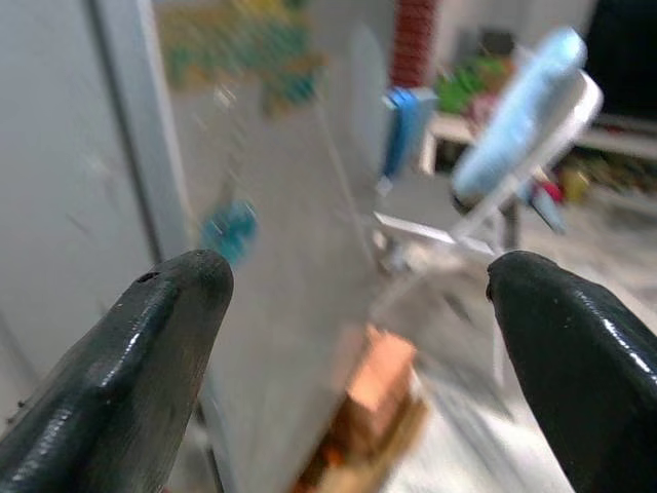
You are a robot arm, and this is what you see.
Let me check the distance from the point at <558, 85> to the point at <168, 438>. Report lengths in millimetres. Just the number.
1133
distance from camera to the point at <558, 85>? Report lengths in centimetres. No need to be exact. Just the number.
97
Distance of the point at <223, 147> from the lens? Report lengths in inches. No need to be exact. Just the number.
14
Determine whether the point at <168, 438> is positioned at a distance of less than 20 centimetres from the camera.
Yes
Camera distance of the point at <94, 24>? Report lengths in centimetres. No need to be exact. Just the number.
26
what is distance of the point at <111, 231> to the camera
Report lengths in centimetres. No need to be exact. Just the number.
36
